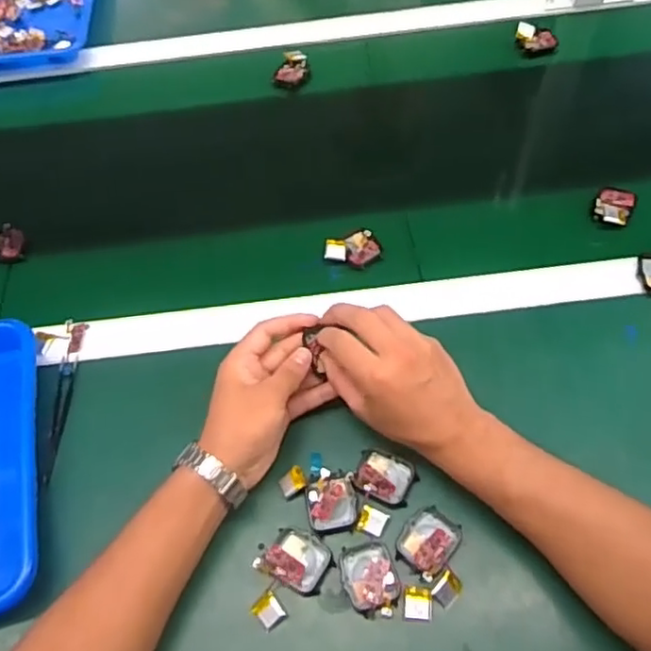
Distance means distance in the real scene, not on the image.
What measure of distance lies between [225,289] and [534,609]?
1.344ft

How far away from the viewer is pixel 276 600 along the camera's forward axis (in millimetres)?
450

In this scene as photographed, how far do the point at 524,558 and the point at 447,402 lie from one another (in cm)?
12.8

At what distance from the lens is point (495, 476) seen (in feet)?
1.417

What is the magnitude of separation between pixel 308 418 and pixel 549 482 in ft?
0.649

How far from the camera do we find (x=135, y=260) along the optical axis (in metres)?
0.656

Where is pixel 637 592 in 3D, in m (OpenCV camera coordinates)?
(0.187, 0.160, 0.378)

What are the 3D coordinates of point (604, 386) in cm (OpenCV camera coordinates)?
(22.9, 5.0, 51.6)

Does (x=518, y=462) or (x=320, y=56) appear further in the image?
(x=320, y=56)

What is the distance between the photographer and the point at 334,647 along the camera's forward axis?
0.434m

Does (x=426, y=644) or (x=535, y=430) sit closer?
(x=426, y=644)

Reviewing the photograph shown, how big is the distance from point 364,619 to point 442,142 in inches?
39.58

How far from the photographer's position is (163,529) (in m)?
0.431

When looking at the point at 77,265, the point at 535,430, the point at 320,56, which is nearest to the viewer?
the point at 535,430

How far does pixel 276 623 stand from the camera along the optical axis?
442 mm

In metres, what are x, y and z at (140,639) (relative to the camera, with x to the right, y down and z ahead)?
(-0.122, 0.206, 0.412)

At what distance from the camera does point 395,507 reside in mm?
478

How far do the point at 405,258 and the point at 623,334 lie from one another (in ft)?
0.659

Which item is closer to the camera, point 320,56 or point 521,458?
point 521,458

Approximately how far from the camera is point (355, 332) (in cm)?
45.9

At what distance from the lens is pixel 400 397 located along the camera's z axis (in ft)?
1.467

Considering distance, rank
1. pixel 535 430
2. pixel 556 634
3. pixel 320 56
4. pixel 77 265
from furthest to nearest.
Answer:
pixel 320 56 > pixel 77 265 > pixel 535 430 > pixel 556 634

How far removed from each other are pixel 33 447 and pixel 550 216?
0.852 metres
